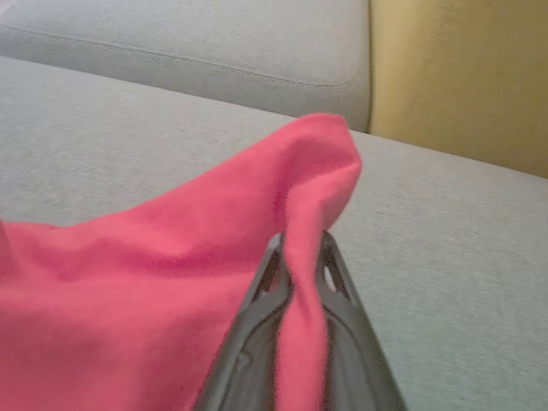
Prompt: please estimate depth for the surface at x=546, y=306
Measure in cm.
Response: 22.3 cm

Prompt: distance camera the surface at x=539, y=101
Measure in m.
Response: 0.407 m

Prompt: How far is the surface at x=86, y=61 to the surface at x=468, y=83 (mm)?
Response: 487 mm

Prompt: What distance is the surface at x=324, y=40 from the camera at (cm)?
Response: 58.7 cm

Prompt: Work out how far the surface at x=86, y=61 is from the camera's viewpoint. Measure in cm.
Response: 53.2 cm

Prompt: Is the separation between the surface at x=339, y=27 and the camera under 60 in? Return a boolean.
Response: true

